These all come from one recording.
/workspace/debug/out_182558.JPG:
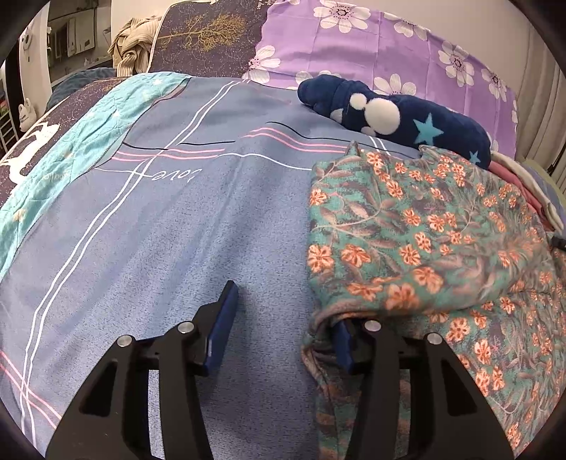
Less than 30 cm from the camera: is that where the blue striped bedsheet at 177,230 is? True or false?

true

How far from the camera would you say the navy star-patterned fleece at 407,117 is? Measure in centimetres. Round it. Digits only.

27

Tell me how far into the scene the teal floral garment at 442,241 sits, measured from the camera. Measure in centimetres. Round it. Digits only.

14

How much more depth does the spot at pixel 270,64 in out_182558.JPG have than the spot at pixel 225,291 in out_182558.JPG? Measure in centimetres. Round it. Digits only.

54

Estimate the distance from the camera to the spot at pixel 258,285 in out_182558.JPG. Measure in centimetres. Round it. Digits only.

12

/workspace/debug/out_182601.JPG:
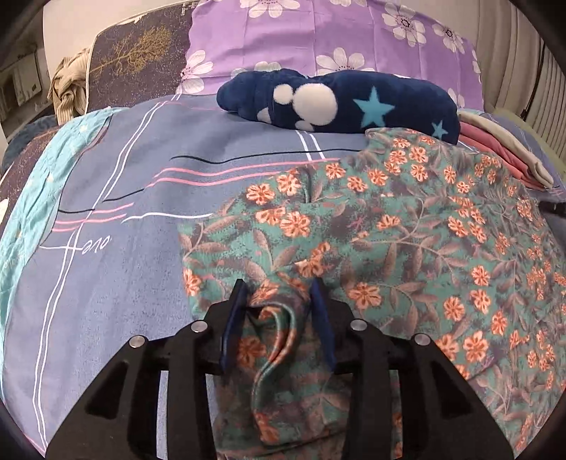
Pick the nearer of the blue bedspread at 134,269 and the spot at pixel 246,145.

blue bedspread at 134,269

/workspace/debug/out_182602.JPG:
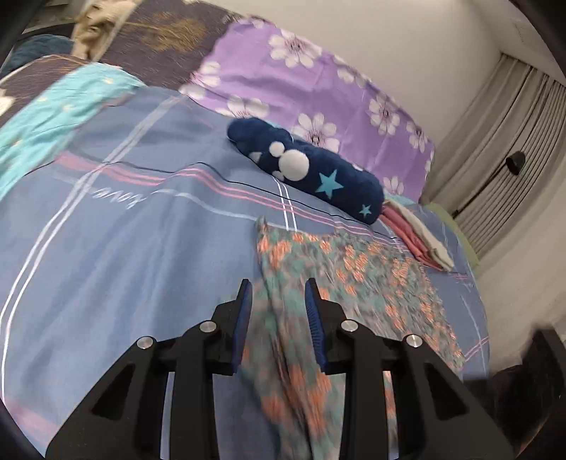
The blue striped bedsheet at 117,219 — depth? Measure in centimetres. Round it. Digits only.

19

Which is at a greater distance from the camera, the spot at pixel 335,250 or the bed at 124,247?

spot at pixel 335,250

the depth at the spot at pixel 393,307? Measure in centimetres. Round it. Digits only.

29

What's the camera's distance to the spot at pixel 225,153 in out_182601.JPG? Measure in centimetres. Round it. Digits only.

22

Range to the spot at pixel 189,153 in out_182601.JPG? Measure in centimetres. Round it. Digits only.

21

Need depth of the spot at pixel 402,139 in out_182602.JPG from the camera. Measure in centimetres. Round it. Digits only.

106

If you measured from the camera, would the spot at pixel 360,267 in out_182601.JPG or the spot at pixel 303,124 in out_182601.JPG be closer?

spot at pixel 360,267 in out_182601.JPG

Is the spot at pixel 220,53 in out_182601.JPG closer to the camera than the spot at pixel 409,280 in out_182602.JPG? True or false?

false

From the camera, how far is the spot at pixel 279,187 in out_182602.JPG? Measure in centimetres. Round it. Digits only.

37

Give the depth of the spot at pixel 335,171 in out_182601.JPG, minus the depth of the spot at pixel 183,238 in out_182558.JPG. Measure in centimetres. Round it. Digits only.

3

